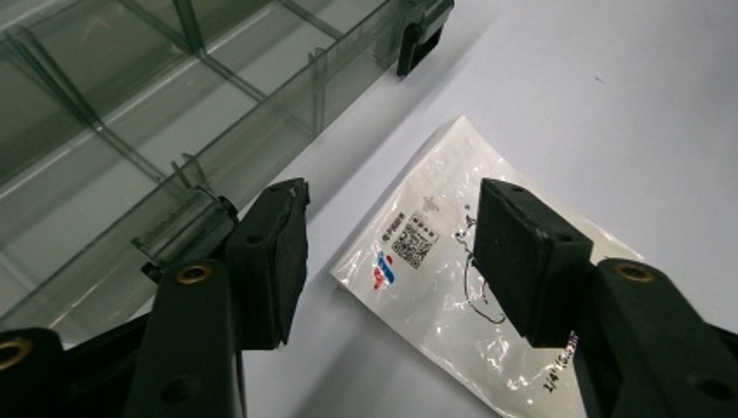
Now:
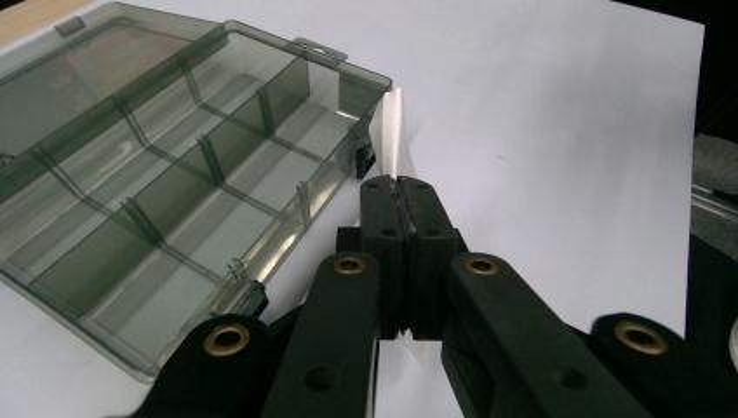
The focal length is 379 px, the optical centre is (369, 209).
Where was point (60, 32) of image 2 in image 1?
out of view
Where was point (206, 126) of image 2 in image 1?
out of view
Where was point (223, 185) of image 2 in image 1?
[201, 54]
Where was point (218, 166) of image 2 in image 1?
[195, 24]
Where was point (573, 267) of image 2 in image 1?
[691, 249]
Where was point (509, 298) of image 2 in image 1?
on the gripper
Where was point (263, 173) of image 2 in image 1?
[263, 47]
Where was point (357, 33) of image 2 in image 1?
out of view
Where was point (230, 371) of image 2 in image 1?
on the gripper
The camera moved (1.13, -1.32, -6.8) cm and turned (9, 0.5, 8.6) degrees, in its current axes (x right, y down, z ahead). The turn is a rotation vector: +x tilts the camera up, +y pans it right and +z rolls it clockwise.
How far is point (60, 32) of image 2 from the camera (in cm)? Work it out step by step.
Match in image 1: out of view, so can't triangulate
Estimated depth: about 29.8 cm
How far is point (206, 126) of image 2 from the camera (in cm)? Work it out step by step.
Match in image 1: out of view, so can't triangulate
Estimated depth: about 25.8 cm
